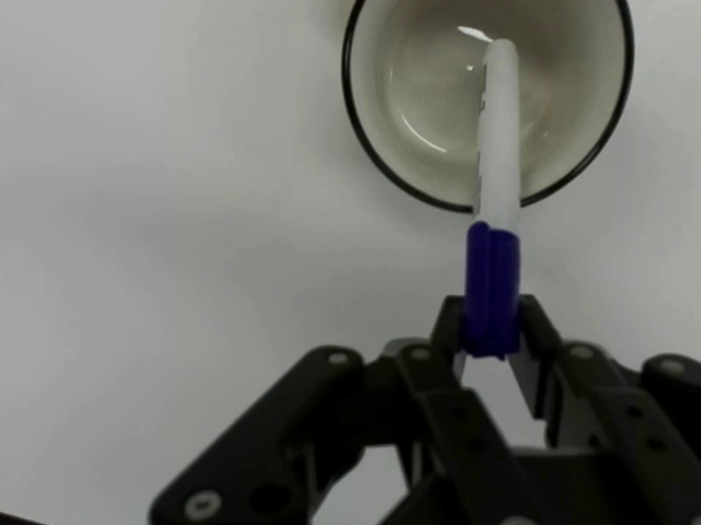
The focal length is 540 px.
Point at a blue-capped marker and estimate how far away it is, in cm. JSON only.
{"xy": [491, 327], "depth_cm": 15.1}
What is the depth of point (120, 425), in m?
0.338
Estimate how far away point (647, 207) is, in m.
0.276
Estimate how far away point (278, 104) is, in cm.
27.2
